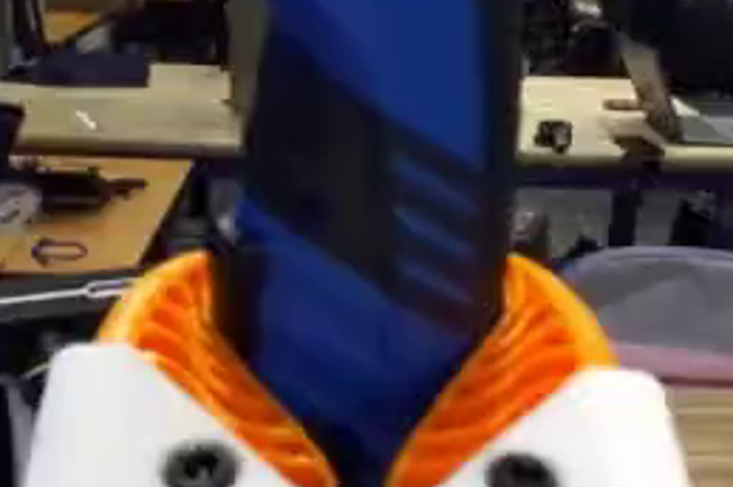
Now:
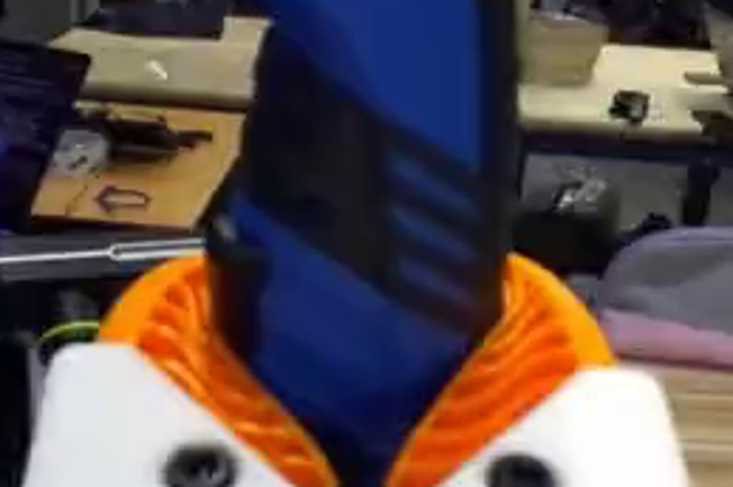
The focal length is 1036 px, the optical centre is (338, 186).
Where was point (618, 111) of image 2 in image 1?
[543, 140]
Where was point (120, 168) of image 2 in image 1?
[53, 220]
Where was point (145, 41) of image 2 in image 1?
[71, 91]
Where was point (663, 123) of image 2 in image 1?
[587, 149]
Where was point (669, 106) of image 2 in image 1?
[591, 133]
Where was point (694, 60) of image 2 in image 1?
[613, 88]
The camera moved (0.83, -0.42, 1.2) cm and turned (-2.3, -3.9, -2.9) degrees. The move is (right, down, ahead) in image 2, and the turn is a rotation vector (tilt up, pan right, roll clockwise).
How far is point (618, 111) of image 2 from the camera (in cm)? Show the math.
In image 1: (543, 140)
Lens distortion: small
Corrected for the turn = (543, 140) rotated by (2.3, 3.9, 2.9) degrees = (621, 110)
Parallax in x = 621 - 618 = 3 px, too small to triangulate
Estimated depth ≈ 208.4 cm
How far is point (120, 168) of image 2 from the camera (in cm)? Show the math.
In image 1: (53, 220)
Lens distortion: small
Corrected for the turn = (53, 220) rotated by (2.3, 3.9, 2.9) degrees = (127, 166)
Parallax in x = 127 - 120 = 7 px, too small to triangulate
Estimated depth ≈ 150.3 cm
